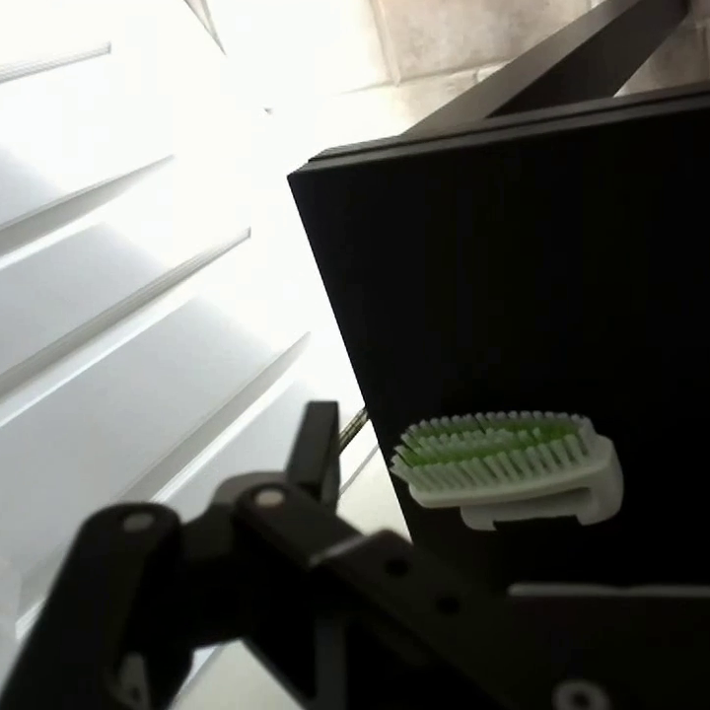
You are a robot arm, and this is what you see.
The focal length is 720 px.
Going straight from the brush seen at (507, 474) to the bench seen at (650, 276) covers 4.3 inches.
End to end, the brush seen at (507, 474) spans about 4.0 inches.
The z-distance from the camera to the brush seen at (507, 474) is 12.9 inches.
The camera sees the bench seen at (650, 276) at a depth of 11.0 inches.
